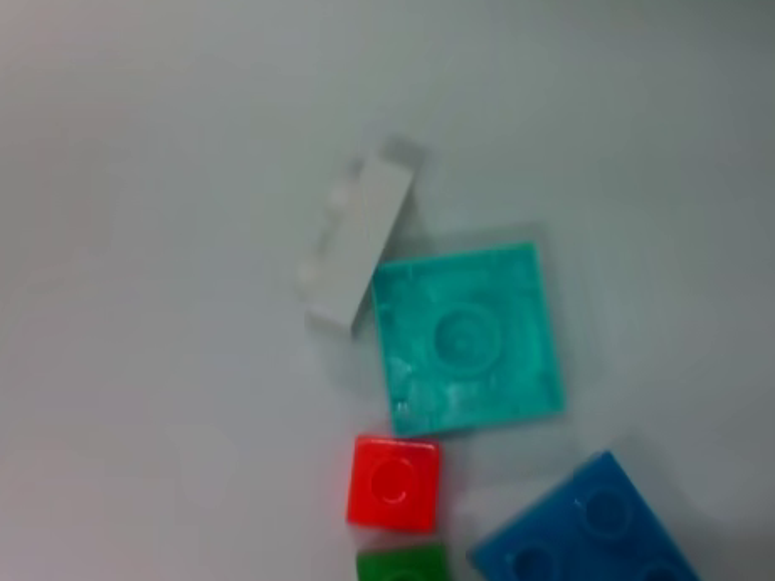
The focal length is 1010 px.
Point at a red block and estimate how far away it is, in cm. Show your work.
Position in the image: (395, 472)
Opposite edges: (390, 528), (399, 439)
Apparent size = √((399 - 390)² + (528 - 439)²) = 89 px
Actual size ≈ 1.5 cm
Depth = focal length · actual size / apparent size = 1010 · 1.5 / 89 = 17.0 cm
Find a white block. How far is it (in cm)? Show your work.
Position in the image: (337, 279)
Opposite edges: (318, 320), (384, 160)
Apparent size = √((384 - 318)² + (320 - 160)²) = 173 px
Actual size ≈ 3.3 cm
Depth = focal length · actual size / apparent size = 1010 · 3.3 / 173 = 19.3 cm
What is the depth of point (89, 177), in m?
0.197
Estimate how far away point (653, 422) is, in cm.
19.5
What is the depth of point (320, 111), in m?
0.204
